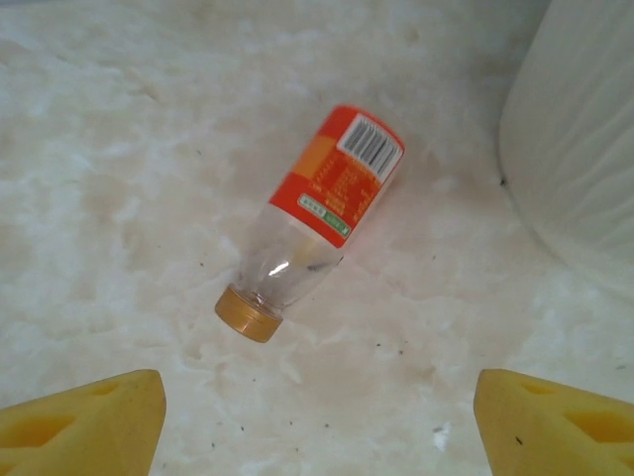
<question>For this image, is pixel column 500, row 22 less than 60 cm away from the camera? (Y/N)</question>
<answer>Y</answer>
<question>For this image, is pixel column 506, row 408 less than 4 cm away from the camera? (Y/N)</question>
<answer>N</answer>
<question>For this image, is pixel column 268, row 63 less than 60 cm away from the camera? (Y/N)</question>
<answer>Y</answer>
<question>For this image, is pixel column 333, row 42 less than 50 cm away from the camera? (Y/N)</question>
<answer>Y</answer>
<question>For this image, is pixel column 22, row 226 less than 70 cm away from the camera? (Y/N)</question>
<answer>Y</answer>
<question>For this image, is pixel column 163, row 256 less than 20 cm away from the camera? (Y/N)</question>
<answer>N</answer>
